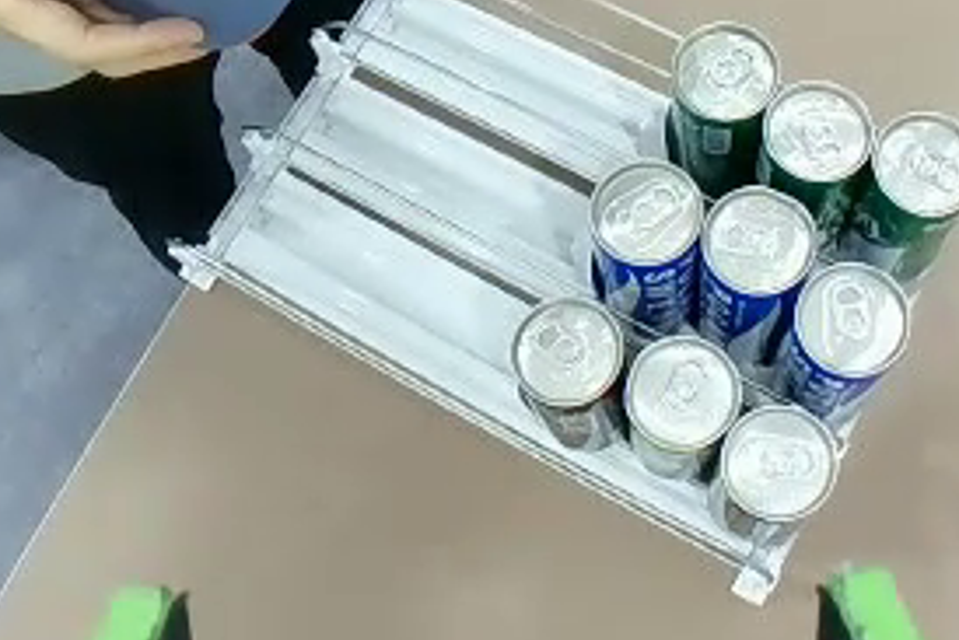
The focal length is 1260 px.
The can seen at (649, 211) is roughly 5 cm across.
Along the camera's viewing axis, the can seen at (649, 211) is 57 cm out.
